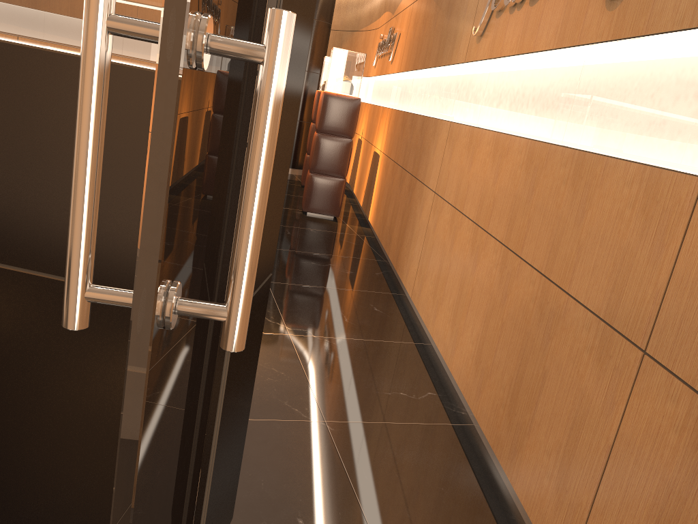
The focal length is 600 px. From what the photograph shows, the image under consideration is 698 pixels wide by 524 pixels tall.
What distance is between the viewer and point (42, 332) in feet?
4.90

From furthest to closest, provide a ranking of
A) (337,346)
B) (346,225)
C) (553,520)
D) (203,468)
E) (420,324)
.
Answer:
(346,225) > (420,324) > (337,346) > (553,520) > (203,468)

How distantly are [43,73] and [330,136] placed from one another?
6.04m

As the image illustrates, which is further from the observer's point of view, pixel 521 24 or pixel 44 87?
pixel 521 24

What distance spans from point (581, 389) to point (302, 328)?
2165mm

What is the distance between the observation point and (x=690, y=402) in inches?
60.6

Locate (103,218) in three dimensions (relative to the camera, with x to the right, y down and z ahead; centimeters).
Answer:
(-57, -10, 140)

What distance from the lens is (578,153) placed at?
234 cm

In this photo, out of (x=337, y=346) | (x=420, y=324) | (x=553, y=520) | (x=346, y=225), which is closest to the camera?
(x=553, y=520)

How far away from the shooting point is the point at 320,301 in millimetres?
4481

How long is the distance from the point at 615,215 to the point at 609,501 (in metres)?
0.90

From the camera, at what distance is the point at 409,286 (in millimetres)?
4745

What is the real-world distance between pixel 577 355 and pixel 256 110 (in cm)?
186

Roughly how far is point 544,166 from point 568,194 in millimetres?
292

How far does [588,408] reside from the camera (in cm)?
199

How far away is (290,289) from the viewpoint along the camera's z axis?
463 centimetres

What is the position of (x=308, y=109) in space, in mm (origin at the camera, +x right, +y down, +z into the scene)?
(-702, -2639, 10470)

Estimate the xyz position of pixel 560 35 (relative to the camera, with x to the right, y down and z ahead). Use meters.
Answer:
(0.94, -1.00, 2.68)

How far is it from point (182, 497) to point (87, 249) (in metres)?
0.70

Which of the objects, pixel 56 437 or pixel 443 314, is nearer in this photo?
pixel 56 437

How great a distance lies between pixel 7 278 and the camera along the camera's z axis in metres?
1.47

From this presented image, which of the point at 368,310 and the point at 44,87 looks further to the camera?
the point at 368,310

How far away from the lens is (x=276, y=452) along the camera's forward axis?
2.55 metres
